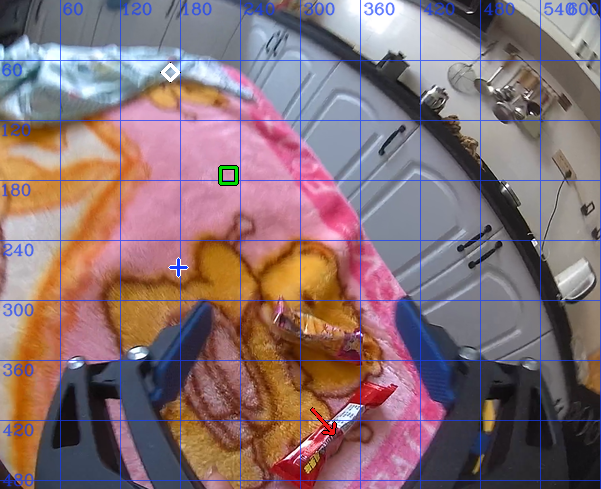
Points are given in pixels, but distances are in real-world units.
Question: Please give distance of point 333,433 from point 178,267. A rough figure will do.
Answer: approx. 6 in

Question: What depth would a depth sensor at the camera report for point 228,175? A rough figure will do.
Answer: approx. 9 in

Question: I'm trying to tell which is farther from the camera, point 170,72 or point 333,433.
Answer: point 170,72

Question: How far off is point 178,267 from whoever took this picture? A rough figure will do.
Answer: approx. 6 in

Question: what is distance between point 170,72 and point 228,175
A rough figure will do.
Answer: approx. 10 in

